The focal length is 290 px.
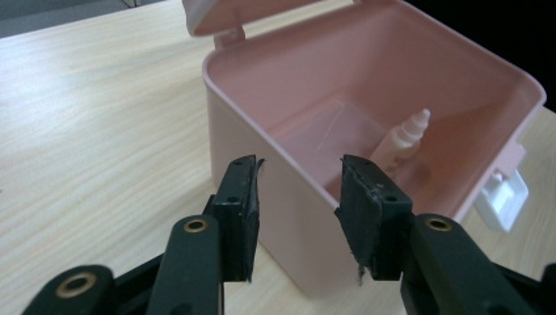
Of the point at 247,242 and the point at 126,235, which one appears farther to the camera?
the point at 126,235

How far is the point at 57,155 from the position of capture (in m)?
0.251

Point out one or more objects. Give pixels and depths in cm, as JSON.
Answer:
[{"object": "small white dropper bottle", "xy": [403, 138], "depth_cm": 25.5}]

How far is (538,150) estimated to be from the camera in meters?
0.383

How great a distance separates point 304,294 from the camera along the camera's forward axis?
0.220 m

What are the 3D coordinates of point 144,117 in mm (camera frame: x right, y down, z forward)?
(-138, -42, 293)

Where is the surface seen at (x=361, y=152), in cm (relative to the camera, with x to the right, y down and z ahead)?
(9.2, -0.5, 31.4)

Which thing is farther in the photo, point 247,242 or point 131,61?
point 131,61

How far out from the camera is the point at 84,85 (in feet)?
0.994

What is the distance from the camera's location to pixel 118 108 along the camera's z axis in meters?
0.294

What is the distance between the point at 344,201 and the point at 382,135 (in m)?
0.259

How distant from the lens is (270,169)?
153 mm

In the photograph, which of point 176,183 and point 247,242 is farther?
point 176,183

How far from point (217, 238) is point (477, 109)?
0.274 meters

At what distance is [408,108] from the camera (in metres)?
0.302

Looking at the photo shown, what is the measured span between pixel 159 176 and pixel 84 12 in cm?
158.3

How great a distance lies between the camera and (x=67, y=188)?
0.235 metres

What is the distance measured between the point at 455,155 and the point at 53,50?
1.489ft
